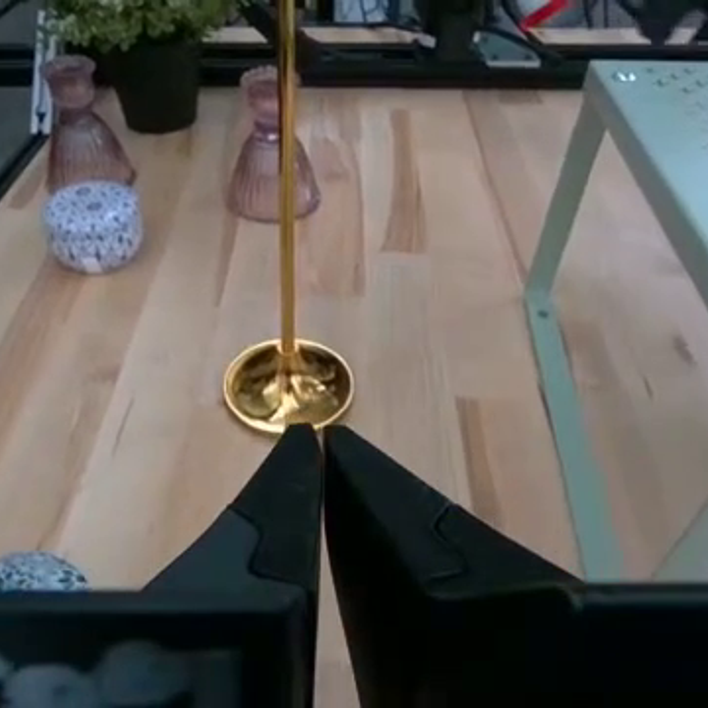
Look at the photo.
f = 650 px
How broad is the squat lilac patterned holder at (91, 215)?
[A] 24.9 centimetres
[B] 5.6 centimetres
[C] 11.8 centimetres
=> [B] 5.6 centimetres
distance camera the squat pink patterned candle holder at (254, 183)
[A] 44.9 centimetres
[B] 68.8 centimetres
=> [A] 44.9 centimetres
